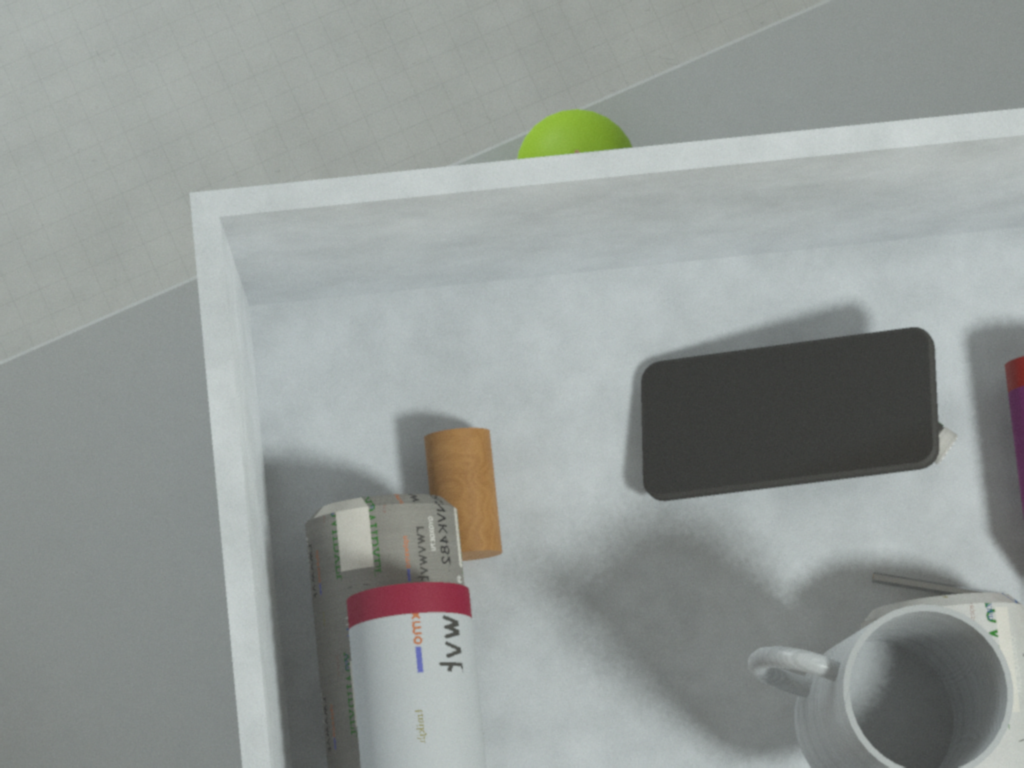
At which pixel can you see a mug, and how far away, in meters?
(897, 693), 2.172 meters

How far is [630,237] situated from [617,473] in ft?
0.432

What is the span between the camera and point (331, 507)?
86.73 inches

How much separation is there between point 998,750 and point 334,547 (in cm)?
34.2

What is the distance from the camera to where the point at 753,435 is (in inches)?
88.69

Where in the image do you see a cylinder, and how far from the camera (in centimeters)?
(467,486), 224.9 centimeters

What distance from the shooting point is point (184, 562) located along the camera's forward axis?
2.280 metres

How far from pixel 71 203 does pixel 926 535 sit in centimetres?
97.6

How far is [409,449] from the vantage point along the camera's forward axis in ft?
7.503

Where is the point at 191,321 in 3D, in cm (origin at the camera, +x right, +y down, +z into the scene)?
(-16.6, -3.2, 230.2)

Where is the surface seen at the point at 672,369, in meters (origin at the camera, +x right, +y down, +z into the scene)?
(0.083, -0.007, 2.281)

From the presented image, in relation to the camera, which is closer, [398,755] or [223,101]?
[398,755]

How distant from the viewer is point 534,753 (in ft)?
7.410

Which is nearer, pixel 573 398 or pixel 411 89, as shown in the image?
pixel 573 398

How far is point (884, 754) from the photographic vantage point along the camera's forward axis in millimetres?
2164

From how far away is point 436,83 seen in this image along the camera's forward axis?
10.147ft

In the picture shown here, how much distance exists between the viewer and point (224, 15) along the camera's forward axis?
10.178 ft

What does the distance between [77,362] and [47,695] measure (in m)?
0.174
